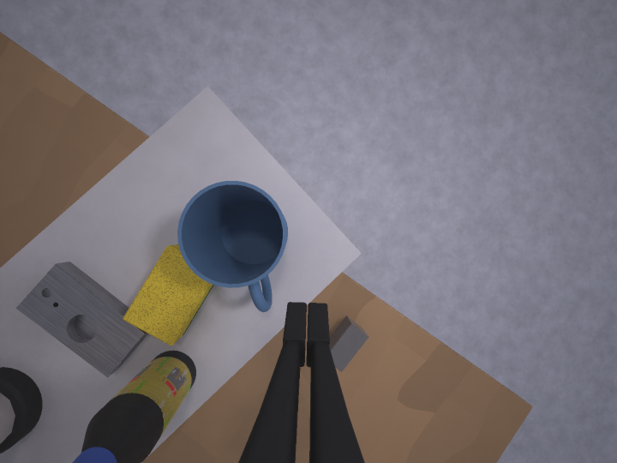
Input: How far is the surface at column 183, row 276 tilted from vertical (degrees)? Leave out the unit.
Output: 90
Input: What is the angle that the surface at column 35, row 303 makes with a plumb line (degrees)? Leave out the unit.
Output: 90
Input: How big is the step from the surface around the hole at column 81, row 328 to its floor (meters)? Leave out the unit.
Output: 0.010
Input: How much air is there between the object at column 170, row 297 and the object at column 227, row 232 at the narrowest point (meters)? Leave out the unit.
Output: 0.016
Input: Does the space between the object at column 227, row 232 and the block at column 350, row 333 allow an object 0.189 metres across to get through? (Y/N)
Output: N
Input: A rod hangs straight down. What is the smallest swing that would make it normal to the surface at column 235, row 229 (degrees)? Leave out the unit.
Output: 0
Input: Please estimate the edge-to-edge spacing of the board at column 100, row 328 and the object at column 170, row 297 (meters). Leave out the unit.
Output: 0.004
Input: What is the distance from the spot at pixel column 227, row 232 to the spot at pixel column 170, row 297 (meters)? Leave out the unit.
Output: 0.092
